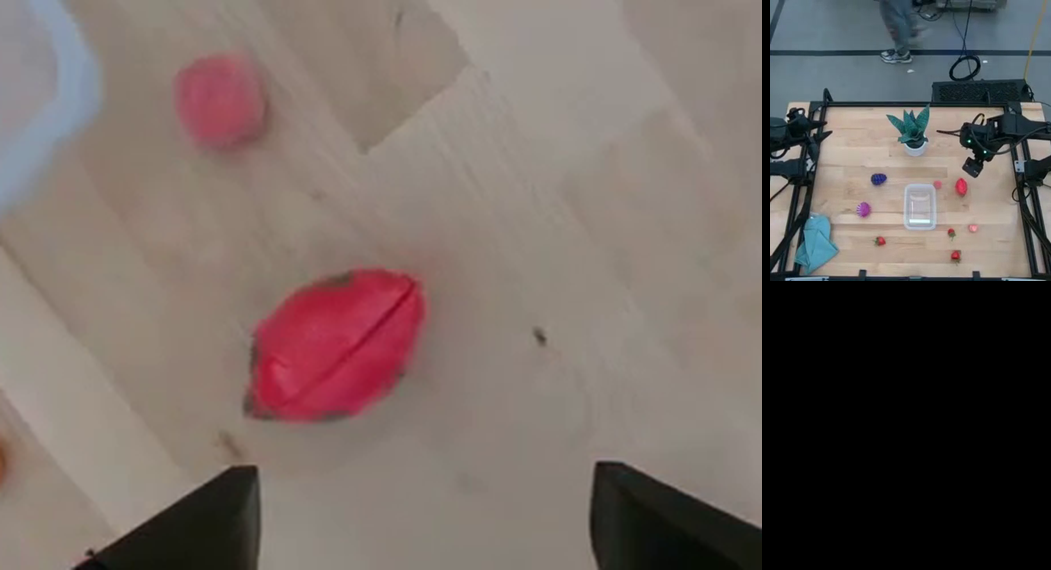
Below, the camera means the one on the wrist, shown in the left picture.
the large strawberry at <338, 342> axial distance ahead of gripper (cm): 13.4
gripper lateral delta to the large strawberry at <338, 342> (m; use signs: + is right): -0.016
